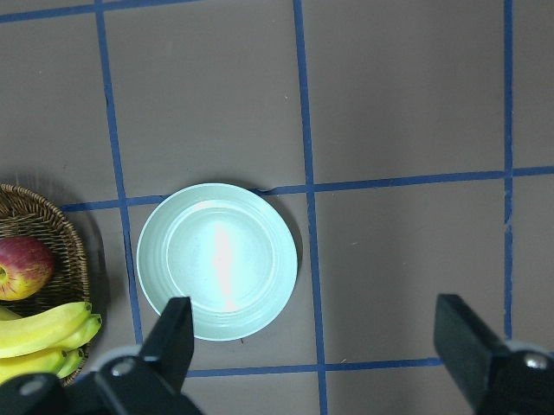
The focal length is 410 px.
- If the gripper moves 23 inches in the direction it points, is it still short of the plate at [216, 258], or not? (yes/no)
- no
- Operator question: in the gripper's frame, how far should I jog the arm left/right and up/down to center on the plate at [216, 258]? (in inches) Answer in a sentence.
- Move the gripper 4.1 inches to the left and 3.9 inches down.
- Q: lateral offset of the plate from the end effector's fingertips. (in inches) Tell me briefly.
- About 4.1 inches to the left, I think.
